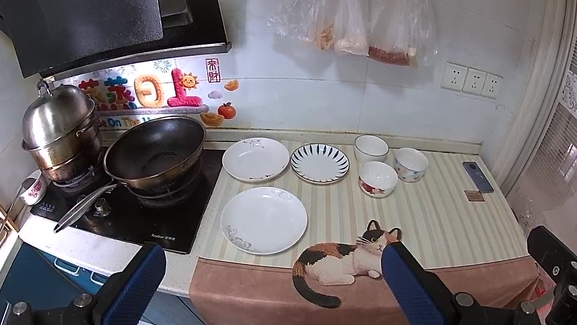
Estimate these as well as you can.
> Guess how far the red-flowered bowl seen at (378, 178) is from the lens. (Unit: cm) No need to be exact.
72 cm
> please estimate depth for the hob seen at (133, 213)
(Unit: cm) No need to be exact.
68 cm
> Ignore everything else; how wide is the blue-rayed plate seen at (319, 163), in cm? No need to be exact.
18 cm
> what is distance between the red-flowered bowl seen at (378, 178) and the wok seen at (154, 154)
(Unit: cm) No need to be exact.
68 cm
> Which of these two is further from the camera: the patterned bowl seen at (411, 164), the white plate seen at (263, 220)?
the patterned bowl
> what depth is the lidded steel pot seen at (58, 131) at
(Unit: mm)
601 mm
